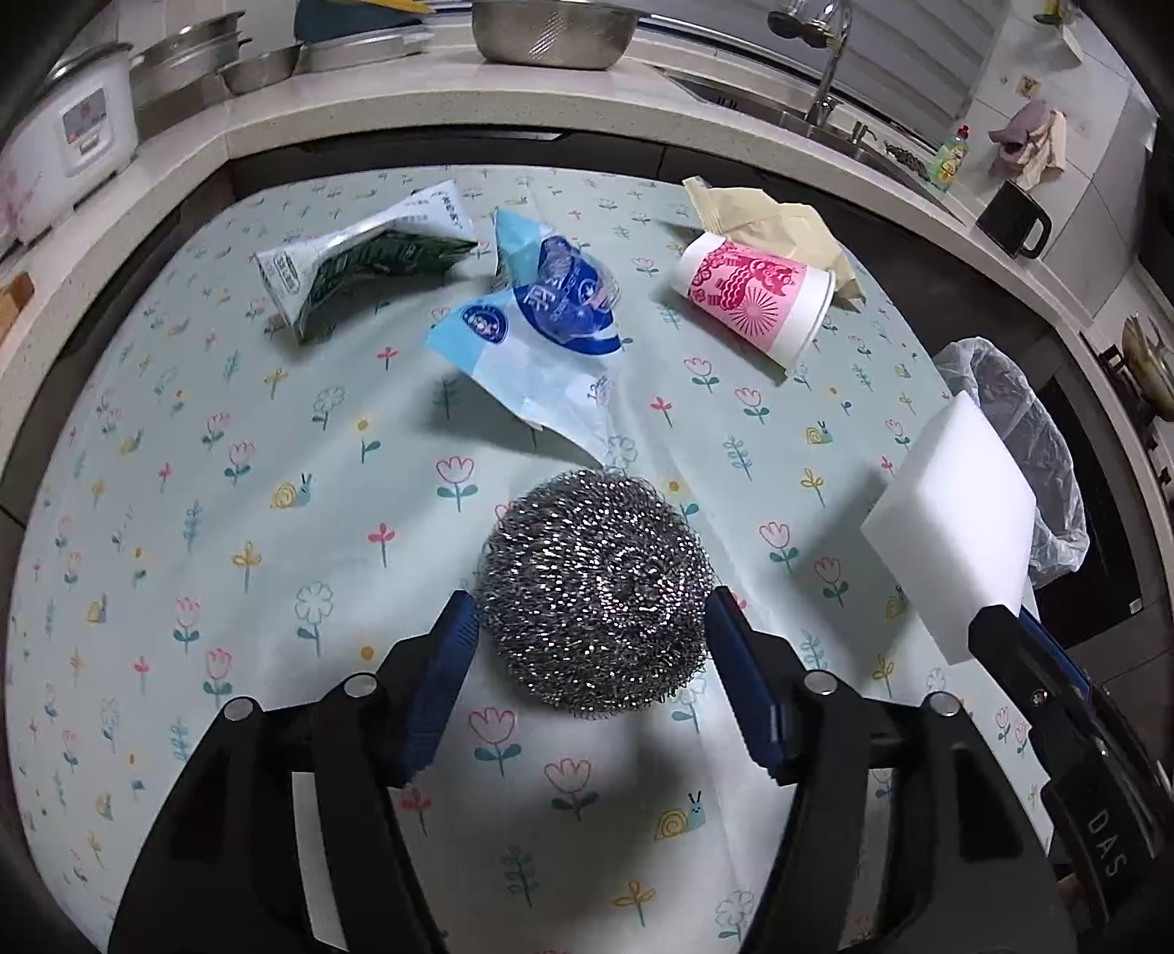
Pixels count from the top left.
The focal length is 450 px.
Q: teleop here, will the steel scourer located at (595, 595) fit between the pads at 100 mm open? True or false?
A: True
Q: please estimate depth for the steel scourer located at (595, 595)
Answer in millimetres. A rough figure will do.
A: About 118 mm
